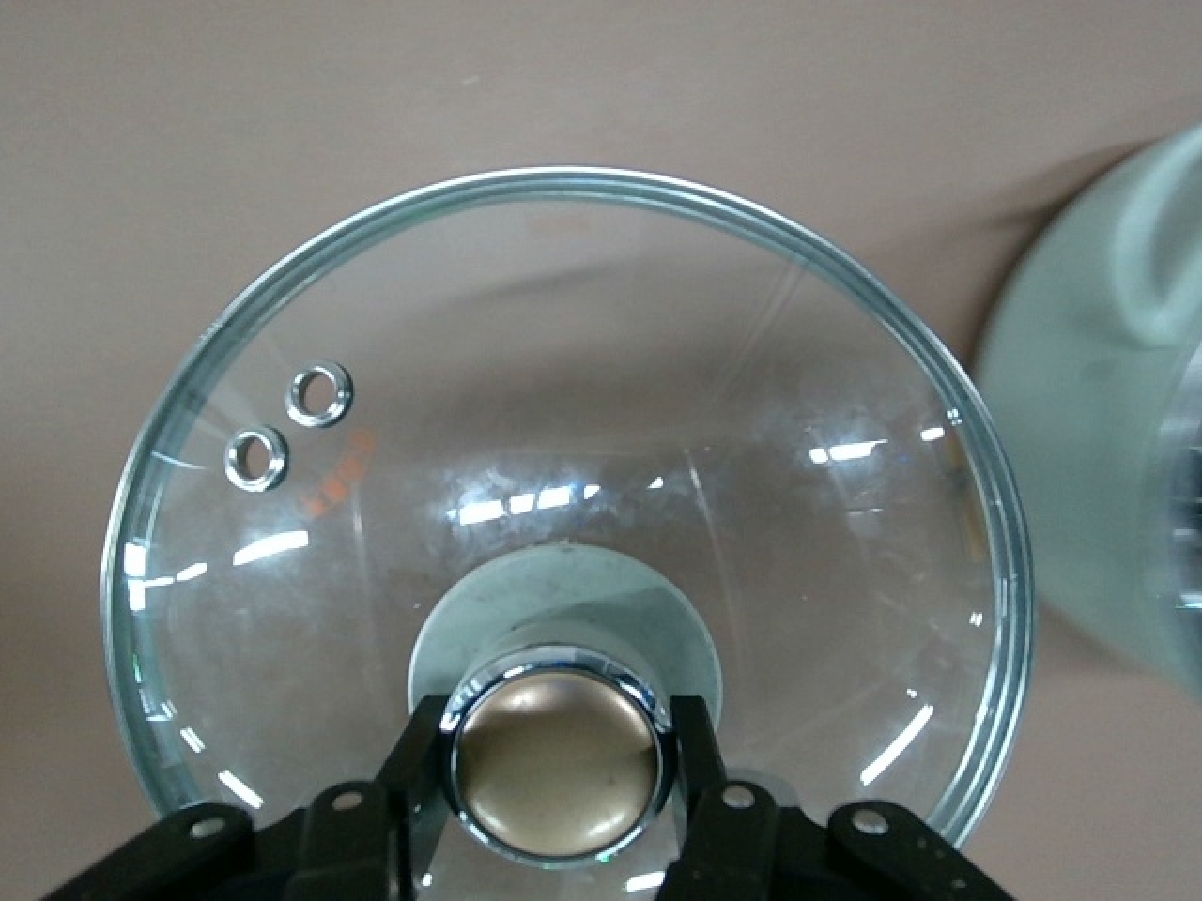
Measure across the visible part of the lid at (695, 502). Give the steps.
Physical span ≈ 22.5 cm
Edges: (121, 488), (1018, 510)
Span in the image = √((1018 − 121)² + (510 − 488)²) = 897 px
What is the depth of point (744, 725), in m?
0.254
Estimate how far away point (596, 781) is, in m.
0.130
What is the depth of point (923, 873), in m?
0.095
